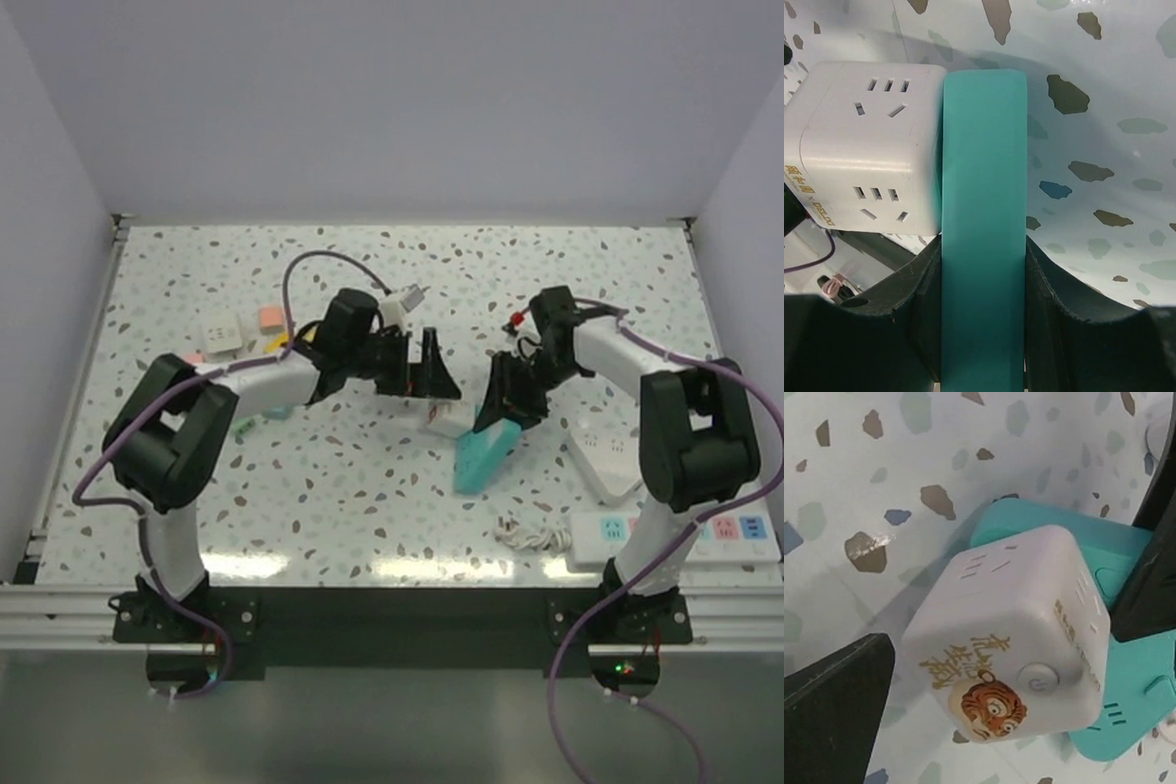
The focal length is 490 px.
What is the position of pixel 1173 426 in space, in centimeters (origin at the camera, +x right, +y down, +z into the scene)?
(8.1, -6.8, 19.0)

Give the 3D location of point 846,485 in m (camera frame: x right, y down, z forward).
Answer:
(-0.051, -0.040, 0.196)

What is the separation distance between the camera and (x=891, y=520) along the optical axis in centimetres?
20.8

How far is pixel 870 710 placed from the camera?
13.9cm

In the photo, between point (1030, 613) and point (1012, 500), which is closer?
point (1030, 613)

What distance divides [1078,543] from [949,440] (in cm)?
7.7

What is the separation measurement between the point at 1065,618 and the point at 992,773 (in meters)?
0.128

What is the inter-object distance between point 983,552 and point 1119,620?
6.4cm

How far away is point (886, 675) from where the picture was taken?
5.94 inches

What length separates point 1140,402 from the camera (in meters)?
0.310

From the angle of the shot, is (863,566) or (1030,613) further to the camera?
(863,566)

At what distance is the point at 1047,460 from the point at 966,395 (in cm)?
5.8

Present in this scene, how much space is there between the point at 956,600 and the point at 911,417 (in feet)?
0.301

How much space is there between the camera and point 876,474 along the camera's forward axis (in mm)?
203

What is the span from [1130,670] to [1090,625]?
63mm

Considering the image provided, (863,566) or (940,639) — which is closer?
(940,639)

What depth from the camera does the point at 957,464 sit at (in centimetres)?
22.6

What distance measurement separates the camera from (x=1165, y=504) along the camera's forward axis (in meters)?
0.208

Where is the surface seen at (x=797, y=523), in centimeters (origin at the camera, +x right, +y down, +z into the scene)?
(-6.5, -2.4, 18.6)

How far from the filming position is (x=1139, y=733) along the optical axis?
24.1 cm

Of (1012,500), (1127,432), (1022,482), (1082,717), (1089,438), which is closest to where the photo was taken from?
(1082,717)

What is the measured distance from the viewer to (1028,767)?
263 millimetres

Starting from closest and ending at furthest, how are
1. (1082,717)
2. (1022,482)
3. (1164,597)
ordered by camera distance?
(1082,717)
(1164,597)
(1022,482)
